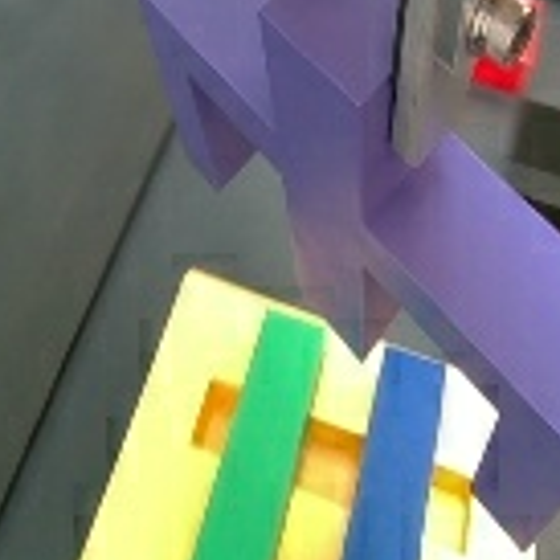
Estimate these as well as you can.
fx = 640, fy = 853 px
How far is point <75, 198> from me, looking through this camera?
=> 0.464 m
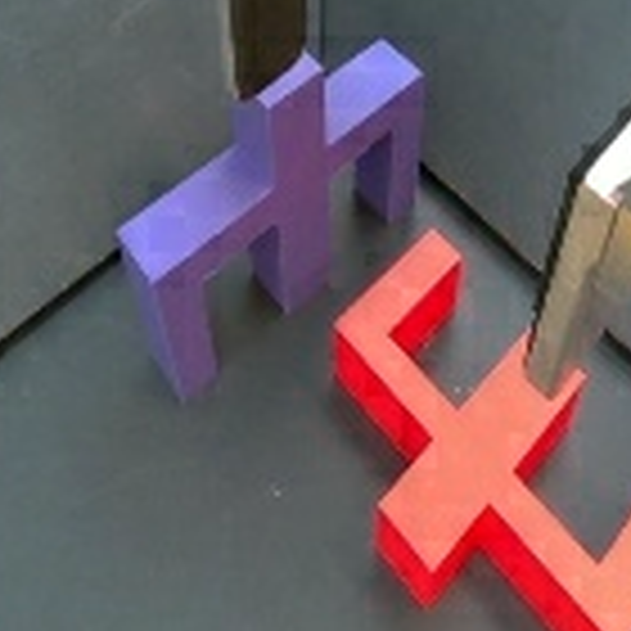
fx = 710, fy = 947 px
How far is point <511, 15> from me, looking through this camera?
=> 0.377 m
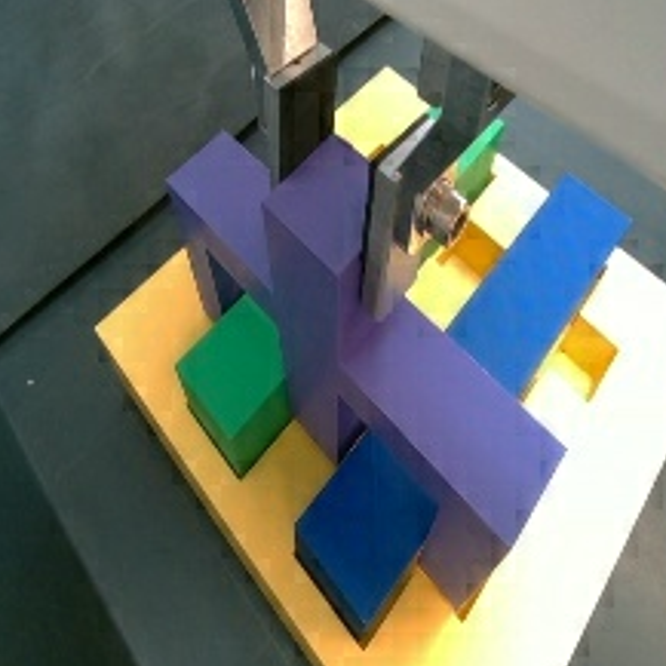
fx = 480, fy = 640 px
How far is point <603, 231> from me, looking through this camera?
=> 0.241 m
